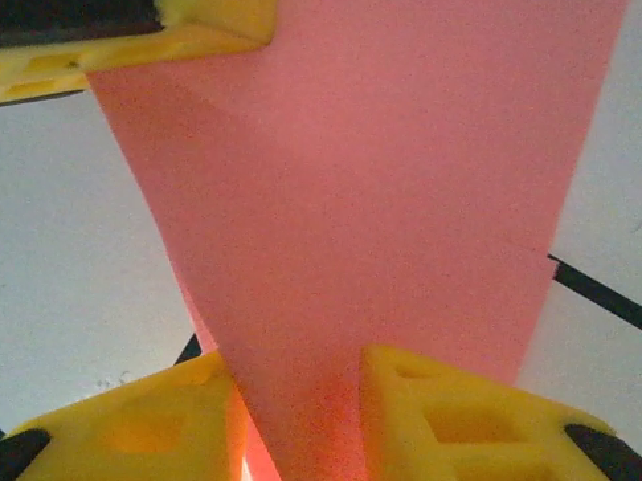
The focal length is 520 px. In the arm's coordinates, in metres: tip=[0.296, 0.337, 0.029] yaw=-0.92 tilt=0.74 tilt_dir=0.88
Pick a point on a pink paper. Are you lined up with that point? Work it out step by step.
Pink paper: pixel (352, 182)
Spot straight below the gripper: (314, 367)
Error right in the image ≈ 0.010 m
Error up in the image ≈ 0.038 m
Image right, in the arm's axes = (cos(yaw), sin(yaw)) = (cos(-0.92), sin(-0.92)) = (0.606, -0.796)
Image up, in the arm's axes = (-sin(yaw), cos(yaw)) = (0.796, 0.606)
Move = error right · image right + error up · image up = 0.010 · (0.606, -0.796) + 0.038 · (0.796, 0.606) = (0.036, 0.015) m
Target = tip + move = (0.296, 0.337) + (0.036, 0.015) = (0.332, 0.352) m
Length of the move = √(0.036² + 0.015²) = 0.039 m
Lined up (within 0.02 m)? 0.039 ≥ 0.02, so no
